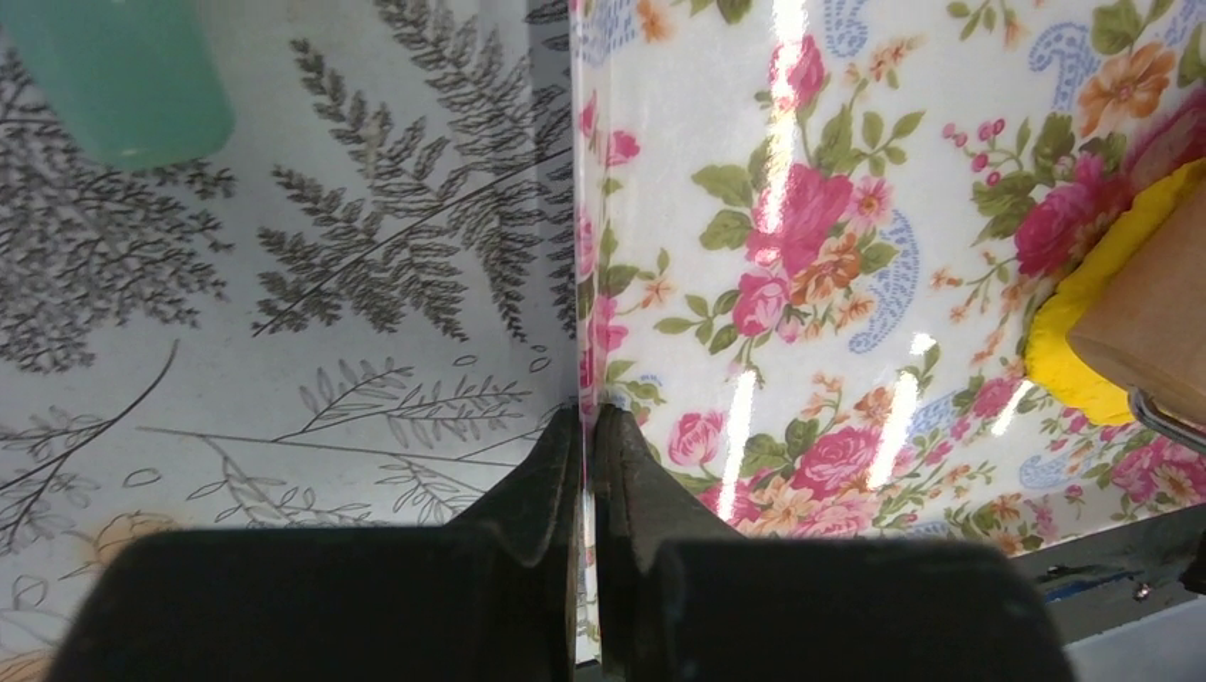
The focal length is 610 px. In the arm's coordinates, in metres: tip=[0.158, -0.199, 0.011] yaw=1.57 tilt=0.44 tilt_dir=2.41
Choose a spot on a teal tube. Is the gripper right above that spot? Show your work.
Teal tube: at (114, 53)
Going straight down, the gripper lands at: (593, 416)
Offset right in the image: about -0.065 m
Offset up in the image: about 0.086 m
Image right, in the arm's axes = (cos(yaw), sin(yaw)) = (cos(1.57), sin(1.57)) = (0.001, 1.000)
Image up, in the arm's axes = (-sin(yaw), cos(yaw)) = (-1.000, 0.001)
Move = offset right * image right + offset up * image up = -0.065 * (0.001, 1.000) + 0.086 * (-1.000, 0.001) = (-0.086, -0.065) m
Goal = tip + move = (0.158, -0.199) + (-0.086, -0.065) = (0.072, -0.264) m
Length of the move = sqrt((-0.086)^2 + (-0.065)^2) = 0.108 m
Lined up (within 0.02 m)? 0.108 >= 0.02, so no
